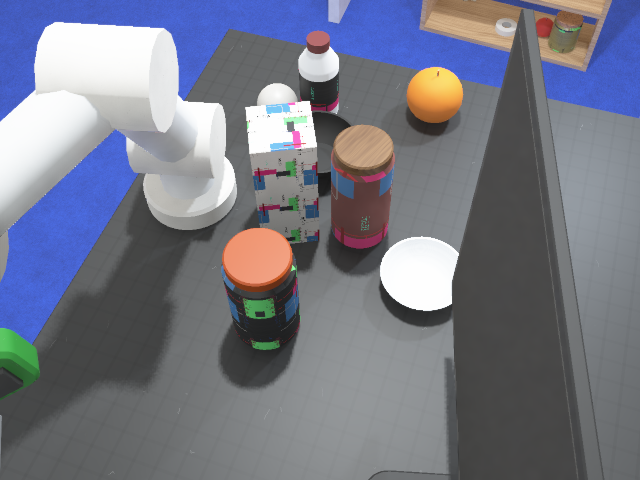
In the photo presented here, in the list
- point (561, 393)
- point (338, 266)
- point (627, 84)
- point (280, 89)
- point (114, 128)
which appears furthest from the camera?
point (627, 84)

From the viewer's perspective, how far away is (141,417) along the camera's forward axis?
30.84 inches

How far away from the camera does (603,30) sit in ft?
8.172

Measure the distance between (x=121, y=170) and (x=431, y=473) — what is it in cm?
165.6

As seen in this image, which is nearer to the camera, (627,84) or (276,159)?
(276,159)

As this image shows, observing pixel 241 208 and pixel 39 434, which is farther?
pixel 241 208

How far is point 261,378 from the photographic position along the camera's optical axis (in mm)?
807

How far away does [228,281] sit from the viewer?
28.89 inches

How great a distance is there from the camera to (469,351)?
61.0cm

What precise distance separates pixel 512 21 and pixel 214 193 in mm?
1875

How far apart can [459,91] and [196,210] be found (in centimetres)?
38.5

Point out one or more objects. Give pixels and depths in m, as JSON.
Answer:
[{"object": "jar", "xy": [262, 287], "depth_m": 0.715}, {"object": "box", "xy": [285, 169], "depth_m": 0.791}]

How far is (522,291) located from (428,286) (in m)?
0.440

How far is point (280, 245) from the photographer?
73.7 centimetres

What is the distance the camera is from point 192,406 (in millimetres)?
789

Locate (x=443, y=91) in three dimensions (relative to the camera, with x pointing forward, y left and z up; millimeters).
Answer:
(966, -164, 197)

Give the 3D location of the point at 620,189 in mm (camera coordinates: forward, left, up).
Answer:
(949, -391, 66)

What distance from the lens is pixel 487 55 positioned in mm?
2429
